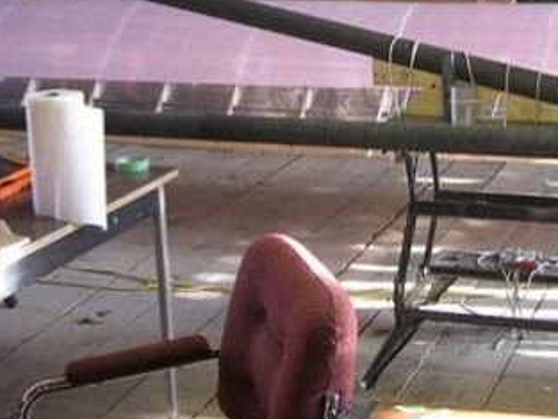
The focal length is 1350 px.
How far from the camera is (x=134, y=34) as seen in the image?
609cm

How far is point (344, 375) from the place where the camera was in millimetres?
2161

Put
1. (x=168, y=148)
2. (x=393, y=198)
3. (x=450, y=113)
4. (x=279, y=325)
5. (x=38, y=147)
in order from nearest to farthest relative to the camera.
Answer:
(x=450, y=113) < (x=279, y=325) < (x=38, y=147) < (x=393, y=198) < (x=168, y=148)

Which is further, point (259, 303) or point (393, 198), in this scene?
point (393, 198)

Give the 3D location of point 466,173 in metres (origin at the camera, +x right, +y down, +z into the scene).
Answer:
(0.86, -0.16, 6.20)

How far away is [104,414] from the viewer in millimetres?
3860

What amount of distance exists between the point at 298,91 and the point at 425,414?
3.75 meters

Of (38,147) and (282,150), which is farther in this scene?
(282,150)

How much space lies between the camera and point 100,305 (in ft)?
15.6

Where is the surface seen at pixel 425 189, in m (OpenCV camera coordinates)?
(0.59, -0.08, 5.47)

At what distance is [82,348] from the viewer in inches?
171

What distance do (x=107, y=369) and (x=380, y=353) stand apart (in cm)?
160

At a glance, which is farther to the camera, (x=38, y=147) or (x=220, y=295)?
(x=220, y=295)

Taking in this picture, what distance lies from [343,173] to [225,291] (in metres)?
1.74

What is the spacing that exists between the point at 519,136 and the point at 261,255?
905mm

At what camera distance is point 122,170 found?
3.47 meters

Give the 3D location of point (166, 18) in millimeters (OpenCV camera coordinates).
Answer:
(-506, -860, 6101)

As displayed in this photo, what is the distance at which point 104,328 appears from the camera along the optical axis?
178 inches

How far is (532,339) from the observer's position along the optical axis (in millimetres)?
4310

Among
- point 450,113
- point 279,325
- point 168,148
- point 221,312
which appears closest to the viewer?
point 450,113

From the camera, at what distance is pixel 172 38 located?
603cm

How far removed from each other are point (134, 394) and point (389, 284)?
119 cm

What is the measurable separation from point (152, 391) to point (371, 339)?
2.47 feet
